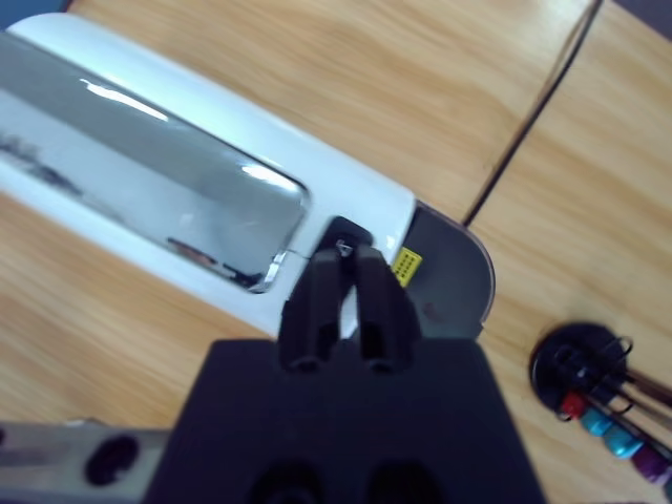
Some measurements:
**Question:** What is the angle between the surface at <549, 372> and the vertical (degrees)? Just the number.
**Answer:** 80

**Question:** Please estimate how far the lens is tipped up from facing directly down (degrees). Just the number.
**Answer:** 4

